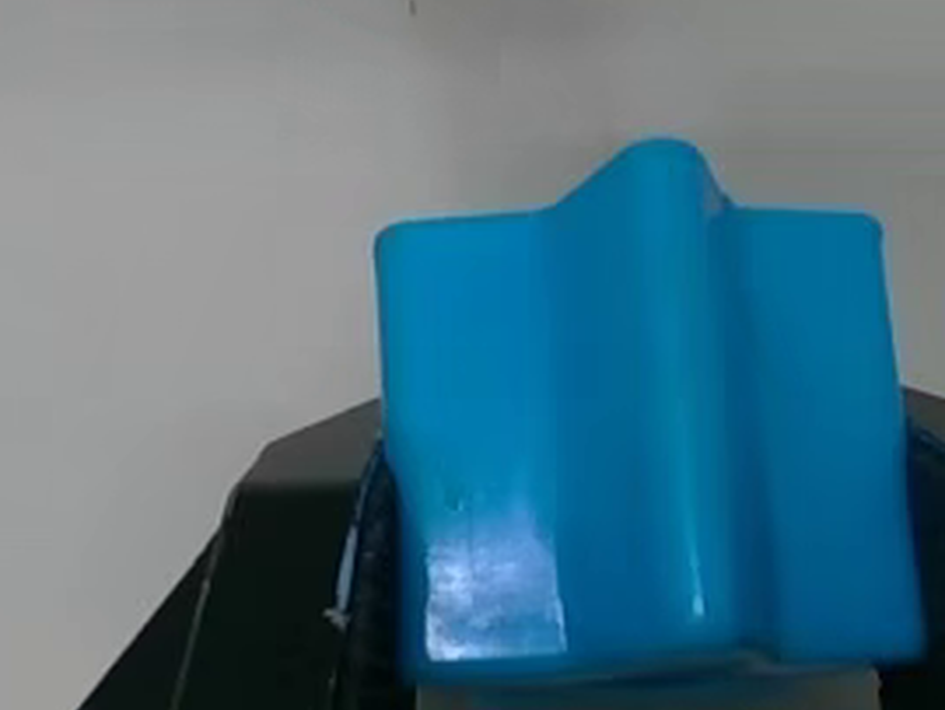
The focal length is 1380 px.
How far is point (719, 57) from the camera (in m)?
0.12
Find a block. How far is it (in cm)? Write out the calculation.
Pixel: (645, 424)
Opposite edges: (623, 153), (665, 676)
Size in the image = √((665 − 623)² + (676 − 153)²) = 525 px
True size ≈ 2.9 cm
Distance from the camera = focal length × true size ÷ size in the image = 1380 × 2.9 ÷ 525 = 7.6 cm
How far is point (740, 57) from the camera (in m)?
0.12
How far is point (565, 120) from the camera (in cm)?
12.3
